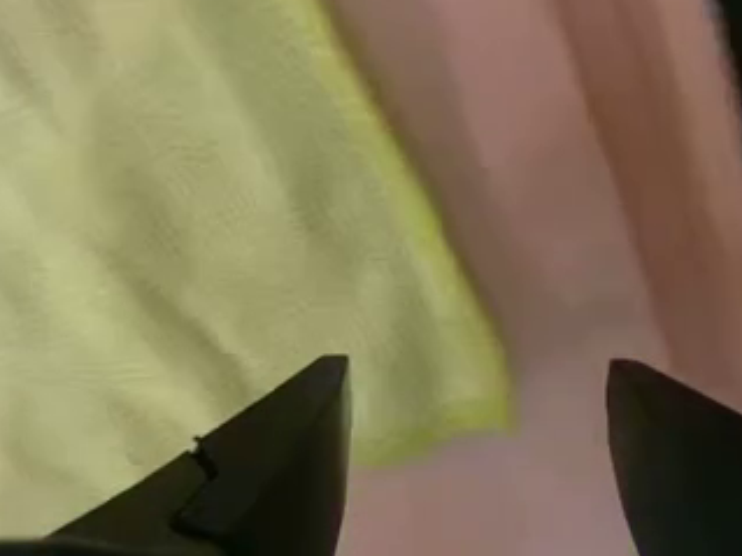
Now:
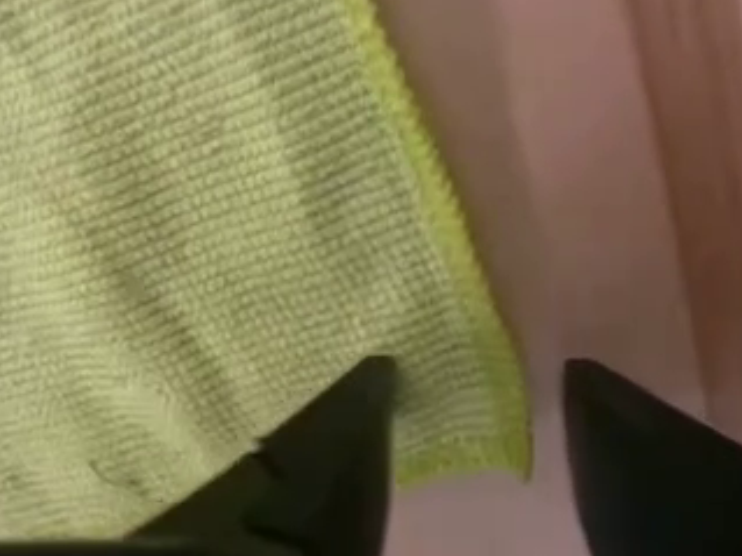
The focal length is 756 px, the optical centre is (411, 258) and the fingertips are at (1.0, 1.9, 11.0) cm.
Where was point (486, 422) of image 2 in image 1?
[470, 388]
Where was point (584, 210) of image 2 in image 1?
[541, 195]
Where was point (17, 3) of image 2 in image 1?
[29, 61]
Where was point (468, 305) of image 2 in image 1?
[448, 288]
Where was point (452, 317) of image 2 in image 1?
[434, 300]
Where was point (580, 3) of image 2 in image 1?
[514, 10]
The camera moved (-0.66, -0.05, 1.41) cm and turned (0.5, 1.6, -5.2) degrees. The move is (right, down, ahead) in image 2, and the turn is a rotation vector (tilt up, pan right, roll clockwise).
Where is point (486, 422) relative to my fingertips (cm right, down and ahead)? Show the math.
In image 1: (470, 388)
Lens distortion: small
Corrected for the turn = (470, 388) rotated by (-0.5, -1.6, 5.2) degrees = (437, 398)
Shift in x = 437 - 486 = -49 px
Pixels from centre = 437 - 411 = 26 px
Depth = (focal length * move right - pixels from centre * move ahead) / shift = (756 * (-0.66) - 26 * 1.41) / (-49) = (-498.96 - 36.66) / (-49) = -535.62 / (-49) = 10.9 cm
Right of the camera = (x - centre x) * depth / focal length = (486 - 411) * 10.9 / 756 = 1.1 cm
Down from the camera = (y - centre y) * depth / focal length = (422 - 258) * 10.9 / 756 = 2.4 cm
From the fingertips = (right, down, depth) - fingertips = (1.1, 2.4, 10.9) - (1.0, 1.9, 11.0) = (0.1, 0.5, -0.1) cm
Between the fingers? yes
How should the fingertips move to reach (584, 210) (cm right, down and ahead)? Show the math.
In image 1: (541, 195)
Lens distortion: small
Corrected for the turn = (541, 195) rotated by (-0.5, -1.6, 5.2) degrees = (524, 213)
Shift in x = 524 - 584 = -60 px
Pixels from centre = 524 - 411 = 113 px
Depth = (focal length * move right - pixels from centre * move ahead) / shift = (756 * (-0.66) - 113 * 1.41) / (-60) = (-498.96 - 159.33) / (-60) = -658.29 / (-60) = 11.0 cm
Right of the camera = (x - centre x) * depth / focal length = (584 - 411) * 11.0 / 756 = 2.5 cm
Down from the camera = (y - centre y) * depth / focal length = (210 - 258) * 11.0 / 756 = -0.7 cm
From the fingertips = (right, down, depth) - fingertips = (2.5, -0.7, 11.0) - (1.0, 1.9, 11.0) = (1.5, -2.6, 0.0) cm
Between the fingers? no
